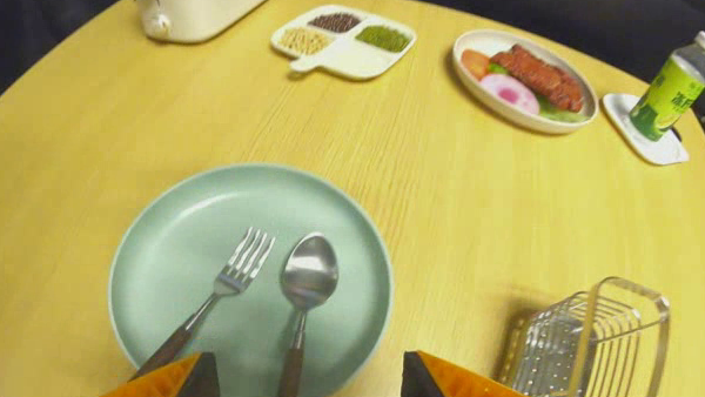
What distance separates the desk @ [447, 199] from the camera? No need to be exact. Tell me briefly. About 33 cm from the camera.
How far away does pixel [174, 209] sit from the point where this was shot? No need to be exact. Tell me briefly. About 28 cm.
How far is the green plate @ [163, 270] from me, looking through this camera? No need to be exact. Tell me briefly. Approximately 25 cm.
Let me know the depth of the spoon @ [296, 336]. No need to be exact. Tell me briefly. Close to 23 cm.
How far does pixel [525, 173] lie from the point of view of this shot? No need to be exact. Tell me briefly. That's 37 cm.
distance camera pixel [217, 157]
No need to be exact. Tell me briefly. I'd estimate 33 cm.
